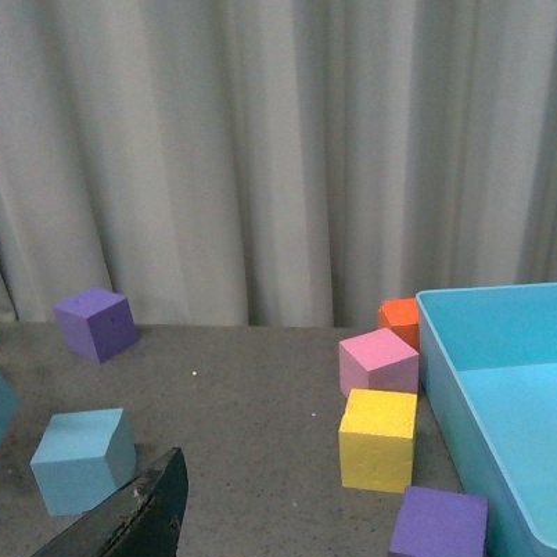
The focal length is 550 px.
(1) Direction in the image for moving the yellow cube @ x=376, y=435 to the block @ x=437, y=543? Select up or down.
1. down 2. up
Solution: 1. down
(2) Based on the photo, is the yellow cube @ x=376, y=435 narrow enough to grip with fingers that open to 30 millimetres?
1. Yes 2. No
Solution: 2. No
